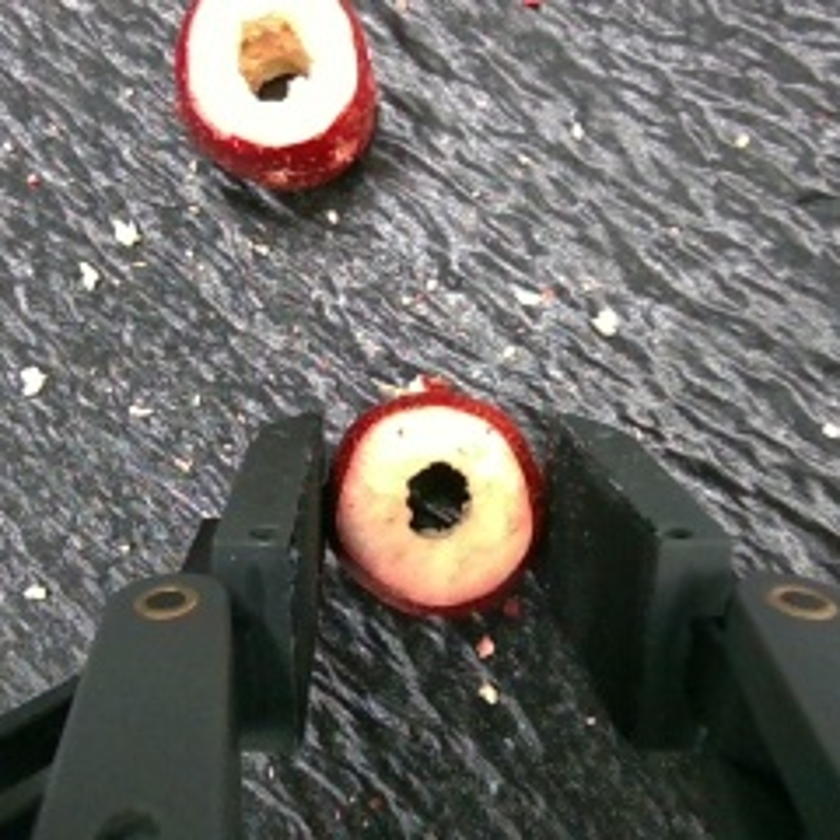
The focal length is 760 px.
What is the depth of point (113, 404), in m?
0.126
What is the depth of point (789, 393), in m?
0.107
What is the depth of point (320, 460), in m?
0.095
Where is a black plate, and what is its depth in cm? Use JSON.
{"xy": [785, 166], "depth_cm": 10.7}
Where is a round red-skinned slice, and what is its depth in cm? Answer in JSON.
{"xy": [274, 82], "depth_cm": 11.5}
